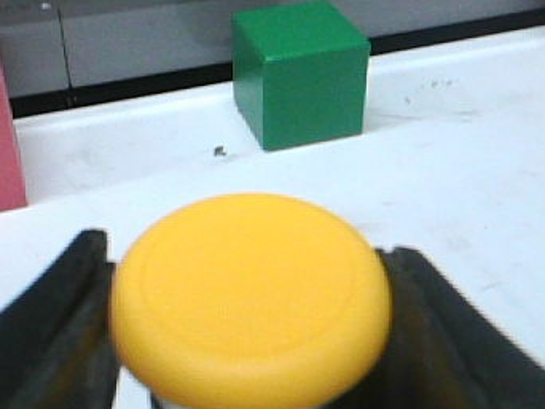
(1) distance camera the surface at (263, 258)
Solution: 10.4 centimeters
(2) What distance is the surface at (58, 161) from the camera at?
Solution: 34.2 centimeters
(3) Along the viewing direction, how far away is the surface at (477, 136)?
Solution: 36.1 centimeters
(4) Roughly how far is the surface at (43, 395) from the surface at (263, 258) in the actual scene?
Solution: 3.3 centimeters
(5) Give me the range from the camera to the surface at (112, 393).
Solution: 10.9 centimeters
